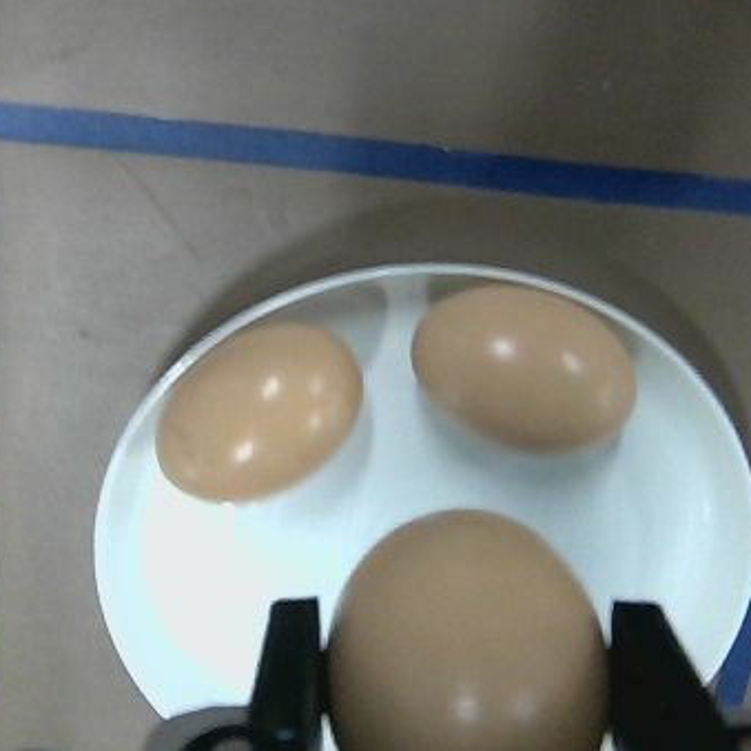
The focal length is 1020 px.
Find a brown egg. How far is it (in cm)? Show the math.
Pixel: (523, 364)
Edges: (426, 316), (628, 417)
Span in pixels = √((628 - 426)² + (417 - 316)²) = 226 px
Real span ≈ 5.7 cm
Depth = focal length · real span / span in pixels = 1020 · 5.7 / 226 = 25.7 cm
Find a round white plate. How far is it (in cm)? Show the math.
Pixel: (647, 512)
Edges: (100, 503), (745, 458)
Span in pixels = √((745 - 100)² + (503 - 458)²) = 647 px
Real span ≈ 17.5 cm
Depth = focal length · real span / span in pixels = 1020 · 17.5 / 647 = 27.6 cm
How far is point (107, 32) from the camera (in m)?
0.254
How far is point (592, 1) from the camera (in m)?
0.251
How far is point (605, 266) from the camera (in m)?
0.275
